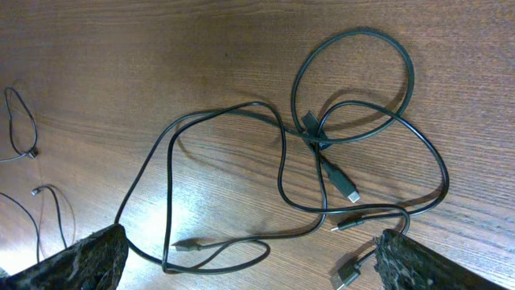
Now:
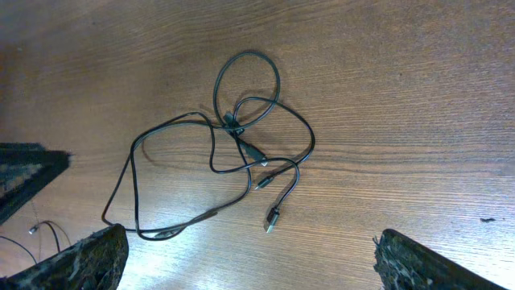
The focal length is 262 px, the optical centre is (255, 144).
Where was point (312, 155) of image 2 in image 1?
[438, 207]
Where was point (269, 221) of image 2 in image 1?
[342, 278]
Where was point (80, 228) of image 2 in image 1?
[86, 204]
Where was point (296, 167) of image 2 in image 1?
[407, 218]
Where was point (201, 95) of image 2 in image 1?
[275, 80]
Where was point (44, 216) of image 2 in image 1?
[49, 179]
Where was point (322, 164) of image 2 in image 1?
[449, 224]
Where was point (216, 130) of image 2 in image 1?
[287, 135]
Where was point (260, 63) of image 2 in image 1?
[382, 50]
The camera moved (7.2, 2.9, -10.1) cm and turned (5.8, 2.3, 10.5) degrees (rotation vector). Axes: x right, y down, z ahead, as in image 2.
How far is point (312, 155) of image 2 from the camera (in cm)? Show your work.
Same point in image 1: (438, 207)
Lens distortion: small
Without the rotation = (438, 207) rotated by (-5.8, -2.3, -10.5) degrees = (437, 200)
Parallax in x = 437 - 312 = 125 px
Pixels from centre = 437 - 255 = 182 px
Depth = (focal length · move right - pixels from centre · move ahead) / parallax = (262 · 7.2 - 182 · (-10.1)) / 125 = (1886.4 - (-1838.2)) / 125 = 3724.6 / 125 = 29.8 cm
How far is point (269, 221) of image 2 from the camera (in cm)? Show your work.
Same point in image 1: (342, 278)
Lens distortion: small
Without the rotation = (342, 278) rotated by (-5.8, -2.3, -10.5) degrees = (361, 293)
Parallax in x = 361 - 269 = 92 px
Pixels from centre = 361 - 255 = 106 px
Depth = (focal length · move right - pixels from centre · move ahead) / parallax = (262 · 7.2 - 106 · (-10.1)) / 92 = (1886.4 - (-1070.6)) / 92 = 2957 / 92 = 32.1 cm
